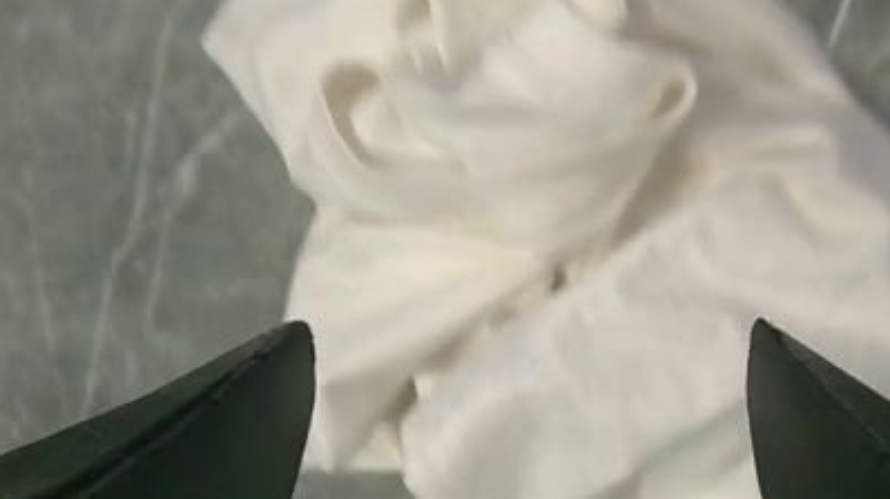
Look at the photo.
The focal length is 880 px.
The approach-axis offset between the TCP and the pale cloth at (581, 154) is 0.101 m.
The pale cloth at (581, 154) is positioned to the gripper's right.
